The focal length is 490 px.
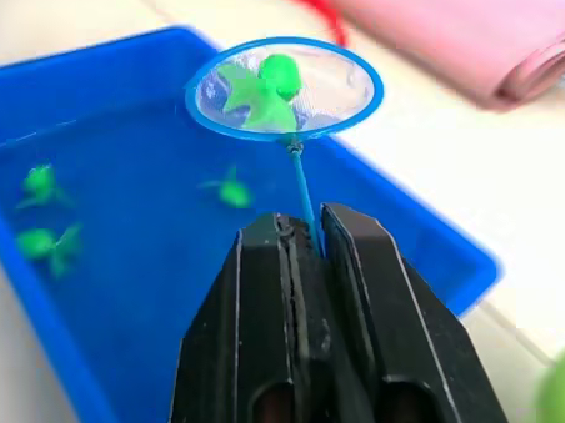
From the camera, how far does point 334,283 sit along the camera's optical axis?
74 mm

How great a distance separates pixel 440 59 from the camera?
0.525 meters

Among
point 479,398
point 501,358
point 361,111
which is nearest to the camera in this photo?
point 479,398

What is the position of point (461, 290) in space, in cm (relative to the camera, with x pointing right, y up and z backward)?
(8.9, -3.9, -24.4)

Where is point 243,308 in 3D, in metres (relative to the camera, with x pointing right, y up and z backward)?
(-0.005, -0.013, -0.064)

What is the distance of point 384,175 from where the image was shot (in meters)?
0.286

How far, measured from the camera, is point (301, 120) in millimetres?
174

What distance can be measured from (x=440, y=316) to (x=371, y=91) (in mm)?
132

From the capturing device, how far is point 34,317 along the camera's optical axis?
0.650 ft

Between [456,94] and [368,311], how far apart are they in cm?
51.5

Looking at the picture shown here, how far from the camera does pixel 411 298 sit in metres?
0.067

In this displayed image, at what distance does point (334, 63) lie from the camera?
19.5cm

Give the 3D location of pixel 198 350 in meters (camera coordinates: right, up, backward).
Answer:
(-0.011, -0.018, -0.064)

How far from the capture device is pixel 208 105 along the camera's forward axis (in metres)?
0.182

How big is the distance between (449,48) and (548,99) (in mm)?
131

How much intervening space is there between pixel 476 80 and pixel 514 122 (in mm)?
58

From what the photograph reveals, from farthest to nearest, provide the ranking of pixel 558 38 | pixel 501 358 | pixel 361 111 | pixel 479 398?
pixel 558 38 → pixel 501 358 → pixel 361 111 → pixel 479 398

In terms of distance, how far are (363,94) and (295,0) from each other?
0.521m

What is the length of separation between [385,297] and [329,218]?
0.86 inches

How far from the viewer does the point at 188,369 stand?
6.3 cm

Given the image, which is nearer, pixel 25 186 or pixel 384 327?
pixel 384 327

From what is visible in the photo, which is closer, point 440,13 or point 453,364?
point 453,364

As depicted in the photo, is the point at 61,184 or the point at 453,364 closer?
the point at 453,364
